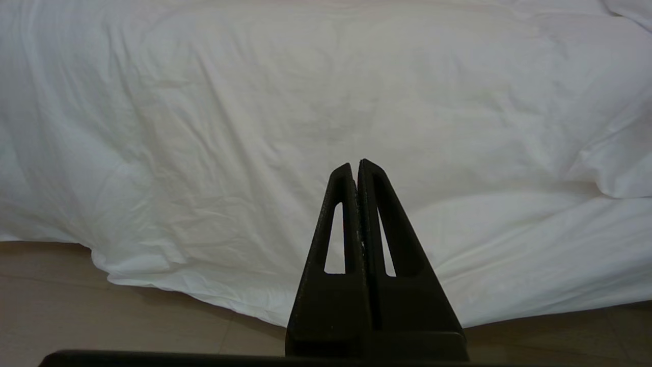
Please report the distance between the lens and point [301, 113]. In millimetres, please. approx. 470 mm
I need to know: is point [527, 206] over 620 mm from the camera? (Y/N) N
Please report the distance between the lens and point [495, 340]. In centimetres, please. approx. 71.8 cm
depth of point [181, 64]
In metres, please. approx. 0.481 m
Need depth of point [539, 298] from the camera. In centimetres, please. approx. 46.4 cm
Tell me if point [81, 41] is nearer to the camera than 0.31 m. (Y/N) N
